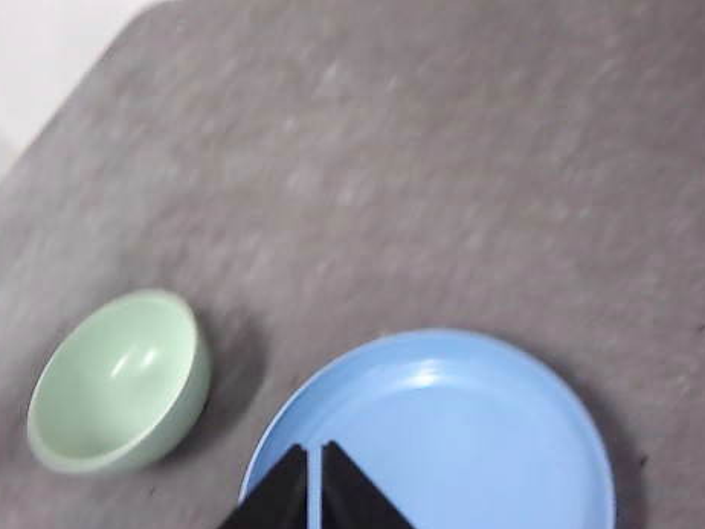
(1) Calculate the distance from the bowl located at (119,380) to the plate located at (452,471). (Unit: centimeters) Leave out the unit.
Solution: 27.8
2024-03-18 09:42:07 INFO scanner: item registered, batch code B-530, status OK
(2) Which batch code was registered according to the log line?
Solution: B-530
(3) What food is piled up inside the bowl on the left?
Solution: There is no food in the bowl on the left; it is empty.
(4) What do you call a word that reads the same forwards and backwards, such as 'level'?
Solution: It is called a palindrome.
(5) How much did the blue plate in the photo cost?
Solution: The photo can't tell us what the plate cost.
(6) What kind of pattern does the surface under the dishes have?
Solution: A mottled, blotchy pattern
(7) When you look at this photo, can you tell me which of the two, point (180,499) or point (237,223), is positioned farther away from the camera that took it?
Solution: point (237,223)
